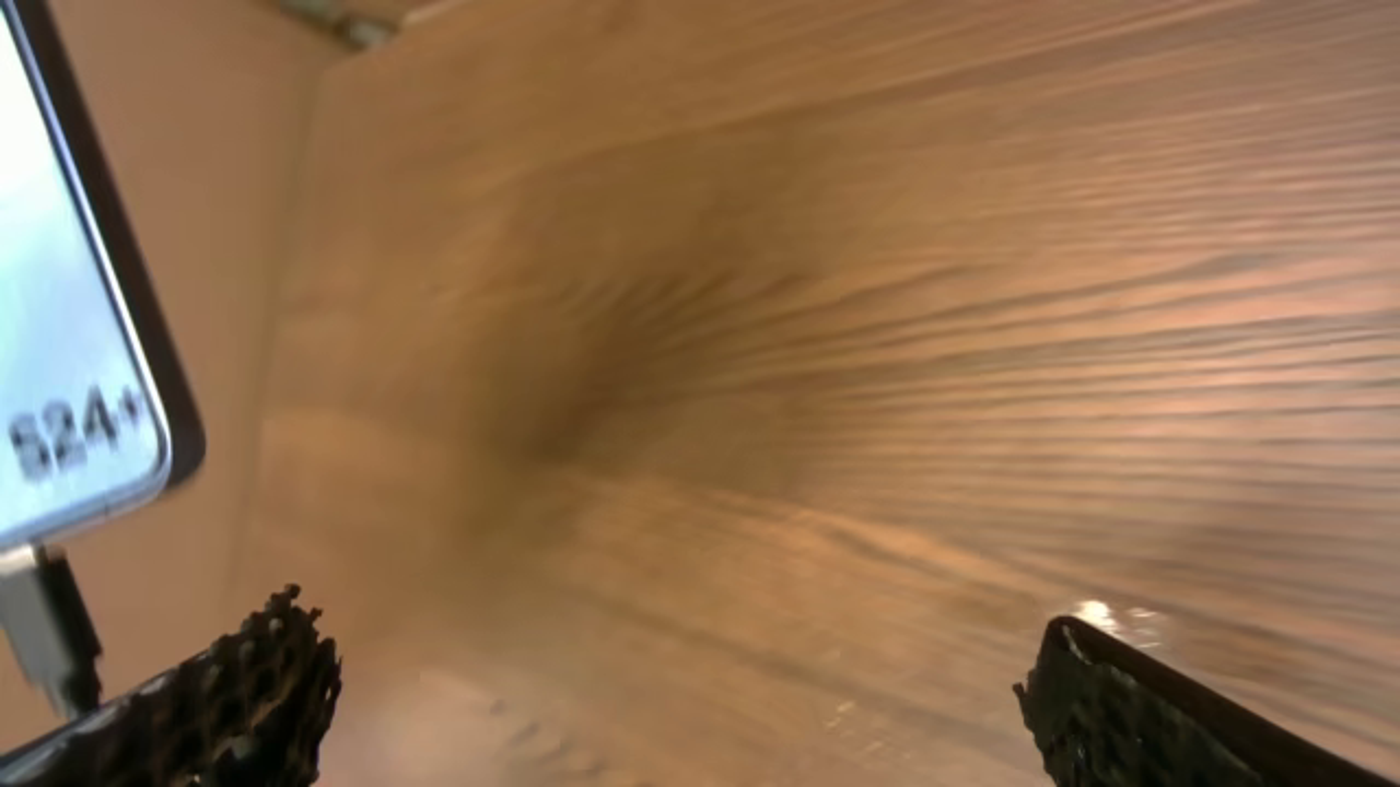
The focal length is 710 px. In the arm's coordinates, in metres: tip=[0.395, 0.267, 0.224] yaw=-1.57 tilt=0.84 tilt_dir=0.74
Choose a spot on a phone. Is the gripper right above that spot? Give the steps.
Phone: at (99, 416)
Going straight down, the gripper lands at: (1046, 555)
Error right in the picture ≈ -0.085 m
Error up in the picture ≈ 0.032 m
Picture right, in the arm's axes = (cos(yaw), sin(yaw)) = (cos(-1.57), sin(-1.57)) = (0.001, -1.000)
Picture up, in the arm's axes = (-sin(yaw), cos(yaw)) = (1.000, 0.001)
Move = error right × picture right + error up × picture up = -0.085 × (0.001, -1.000) + 0.032 × (1.000, 0.001) = (0.032, 0.085) m
Target = tip + move = (0.395, 0.267) + (0.032, 0.085) = (0.427, 0.352) m
Length of the move = √(0.032² + 0.085²) = 0.091 m
Lined up (within 0.02 m)? 0.091 ≥ 0.02, so no
